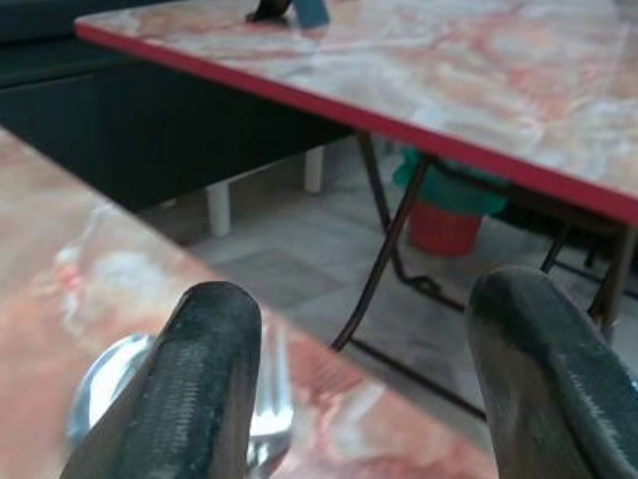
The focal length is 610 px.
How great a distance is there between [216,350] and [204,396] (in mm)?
12

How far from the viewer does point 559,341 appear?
7.8cm

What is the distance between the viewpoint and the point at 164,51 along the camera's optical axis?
0.643 meters

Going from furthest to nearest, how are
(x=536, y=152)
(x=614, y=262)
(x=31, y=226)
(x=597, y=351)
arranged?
(x=614, y=262), (x=536, y=152), (x=31, y=226), (x=597, y=351)

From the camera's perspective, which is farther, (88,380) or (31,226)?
(31,226)

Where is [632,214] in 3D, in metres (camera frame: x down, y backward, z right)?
(-0.015, -0.377, 0.199)

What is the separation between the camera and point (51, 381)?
0.716ft

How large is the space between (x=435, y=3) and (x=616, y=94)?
0.407 meters

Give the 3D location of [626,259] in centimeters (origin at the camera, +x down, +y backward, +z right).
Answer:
(2.6, -75.2, 39.1)

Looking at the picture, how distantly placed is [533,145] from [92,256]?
0.313 meters

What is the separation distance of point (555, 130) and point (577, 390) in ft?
1.430

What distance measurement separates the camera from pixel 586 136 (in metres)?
0.457

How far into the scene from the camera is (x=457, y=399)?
0.957m

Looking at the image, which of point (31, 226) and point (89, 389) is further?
point (31, 226)

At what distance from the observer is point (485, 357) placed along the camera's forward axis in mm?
97

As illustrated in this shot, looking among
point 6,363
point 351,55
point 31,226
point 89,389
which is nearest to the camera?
point 89,389

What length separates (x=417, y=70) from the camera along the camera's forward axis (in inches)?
23.02

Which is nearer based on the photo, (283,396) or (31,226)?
(283,396)

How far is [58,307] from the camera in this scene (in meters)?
0.256

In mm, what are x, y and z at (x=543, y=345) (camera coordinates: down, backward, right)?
(14, -77, 30)

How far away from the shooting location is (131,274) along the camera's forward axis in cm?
27.8

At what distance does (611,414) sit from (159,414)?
1.93 inches

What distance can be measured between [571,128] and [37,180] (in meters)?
0.383
